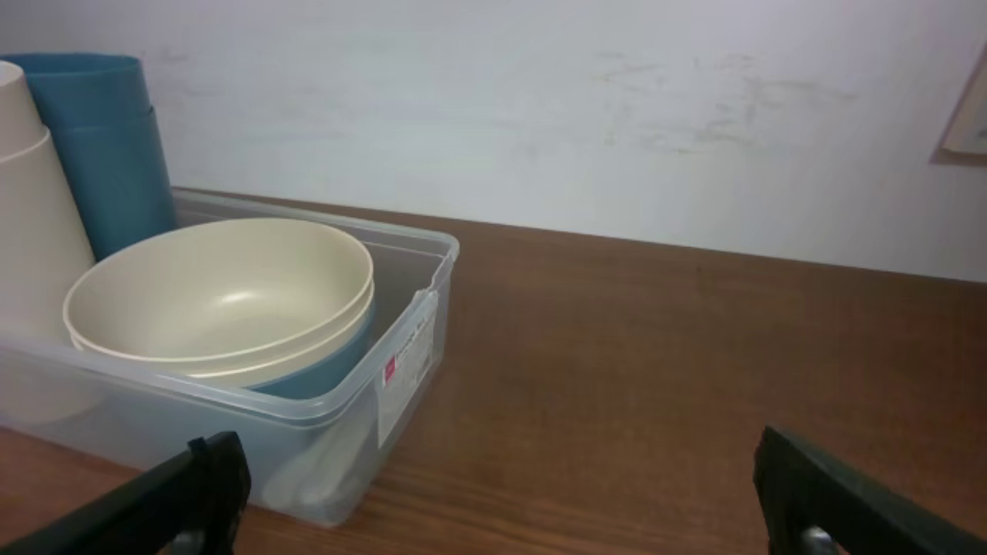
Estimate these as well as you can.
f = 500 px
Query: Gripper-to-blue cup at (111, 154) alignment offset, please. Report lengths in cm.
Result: The offset is 24.3 centimeters to the left and 1.0 centimeters up.
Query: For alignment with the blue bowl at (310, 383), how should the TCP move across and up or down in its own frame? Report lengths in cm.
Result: The sideways and vertical offset from the gripper's axis to the blue bowl at (310, 383) is 10.2 centimeters to the left and 10.1 centimeters down.
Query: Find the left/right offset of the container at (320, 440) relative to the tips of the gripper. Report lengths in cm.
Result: Just about 7.7 centimeters to the left.
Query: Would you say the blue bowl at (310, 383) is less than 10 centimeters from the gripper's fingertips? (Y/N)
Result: N.
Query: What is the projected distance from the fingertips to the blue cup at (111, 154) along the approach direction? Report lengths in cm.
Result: About 24.7 centimeters, forward only.
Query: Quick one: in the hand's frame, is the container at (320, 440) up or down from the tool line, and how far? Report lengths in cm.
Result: In the gripper frame, the vertical correction needed to align with the container at (320, 440) is 9.0 centimeters down.
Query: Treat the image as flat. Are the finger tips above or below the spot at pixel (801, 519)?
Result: In the image, the finger tips are above the spot at pixel (801, 519).
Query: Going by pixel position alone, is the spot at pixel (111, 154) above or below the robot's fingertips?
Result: In the shot, the spot at pixel (111, 154) is above the robot's fingertips.
